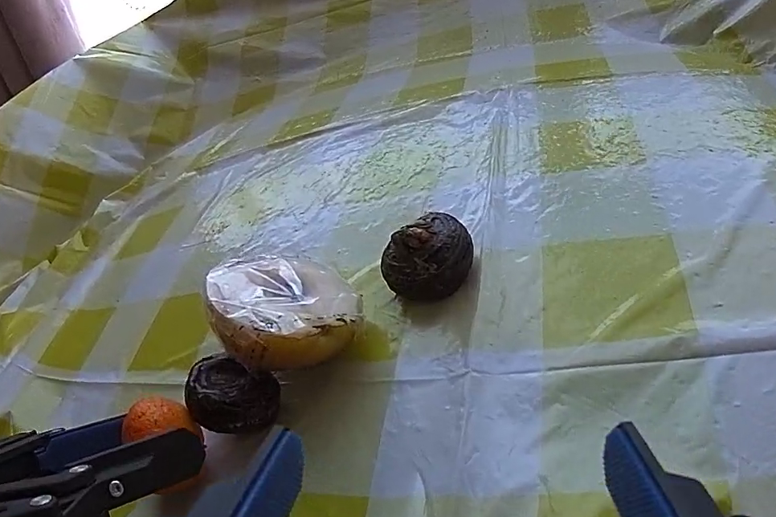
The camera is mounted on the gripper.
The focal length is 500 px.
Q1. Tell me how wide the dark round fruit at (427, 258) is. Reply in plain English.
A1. I'd estimate 3.9 cm.

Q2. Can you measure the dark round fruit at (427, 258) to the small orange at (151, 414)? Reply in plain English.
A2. Straight line: 12.5 cm.

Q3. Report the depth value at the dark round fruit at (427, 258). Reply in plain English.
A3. Looks like 19.6 cm.

